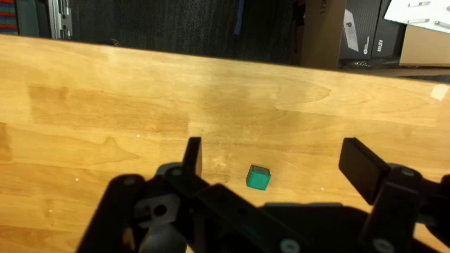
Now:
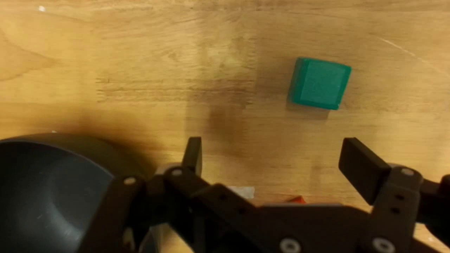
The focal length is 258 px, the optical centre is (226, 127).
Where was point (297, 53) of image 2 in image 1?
[250, 163]
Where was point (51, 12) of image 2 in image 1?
[142, 137]
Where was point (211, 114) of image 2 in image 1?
hidden
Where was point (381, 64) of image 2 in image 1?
[285, 170]
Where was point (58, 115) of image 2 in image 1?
hidden
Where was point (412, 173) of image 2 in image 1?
on the gripper
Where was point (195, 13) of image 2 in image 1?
[208, 145]
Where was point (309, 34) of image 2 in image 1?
[256, 157]
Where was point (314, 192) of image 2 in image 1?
hidden
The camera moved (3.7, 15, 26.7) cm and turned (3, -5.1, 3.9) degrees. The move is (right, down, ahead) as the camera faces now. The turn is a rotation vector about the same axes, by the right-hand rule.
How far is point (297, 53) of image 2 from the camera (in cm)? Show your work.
Match in image 1: (250, 163)
Lens distortion: small
With the camera's turn undone = (250, 163) rotated by (-3, 5.1, -3.9) degrees = (277, 175)
Disparity in y = 175 - 53 = 122 px
Pixels from centre = 175 - 127 = 48 px
Depth = (focal length * move down - pixels from centre * move ahead) / disparity = (258 * 15 - 48 * 26.7) / 122 = (3870 - 1281.6) / 122 = 2588.4 / 122 = 21.2 cm
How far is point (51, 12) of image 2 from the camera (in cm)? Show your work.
Match in image 1: (142, 137)
Lens distortion: small
With the camera's turn undone = (142, 137) rotated by (-3, 5.1, -3.9) degrees = (168, 155)
Disparity in y = 155 - 12 = 143 px
Pixels from centre = 155 - 127 = 28 px
Depth = (focal length * move down - pixels from centre * move ahead) / disparity = (258 * 15 - 28 * 26.7) / 143 = (3870 - 747.6) / 143 = 3122.4 / 143 = 21.8 cm
